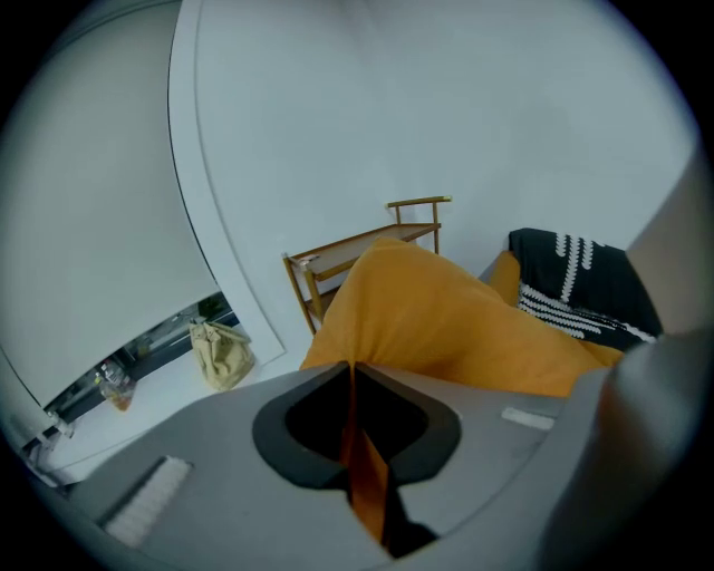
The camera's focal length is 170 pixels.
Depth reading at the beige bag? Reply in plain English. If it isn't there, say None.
The depth at the beige bag is 48.2 centimeters.
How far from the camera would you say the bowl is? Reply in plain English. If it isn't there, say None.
None
